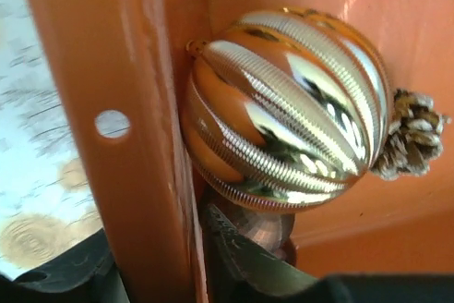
Say right or left: where are the gripper jaws relative to the gold ball in the photo?
left
In this image, should the gripper shift left or right to narrow the gap between itself and the pine cone?
right
Thinking about the pine cone, would the gold ball need to go farther away from the camera or closer to the camera to end up in the same spot?
farther
